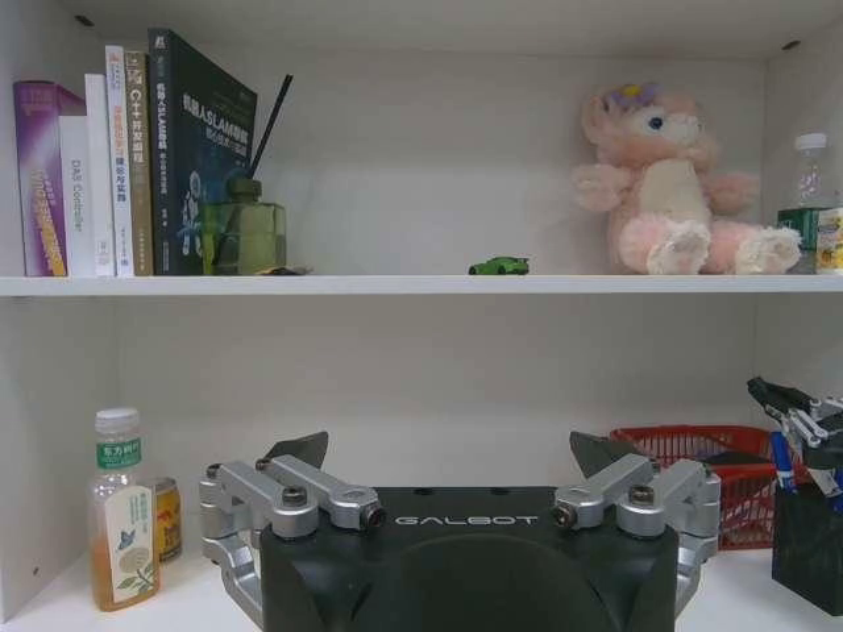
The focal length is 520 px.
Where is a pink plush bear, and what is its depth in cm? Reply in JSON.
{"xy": [656, 184], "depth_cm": 66.6}
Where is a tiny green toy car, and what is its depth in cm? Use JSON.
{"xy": [498, 263], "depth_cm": 62.7}
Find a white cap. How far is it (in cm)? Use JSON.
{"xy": [115, 420], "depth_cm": 54.1}
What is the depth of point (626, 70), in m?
0.76
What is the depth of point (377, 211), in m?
0.76
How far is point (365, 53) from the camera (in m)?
0.73
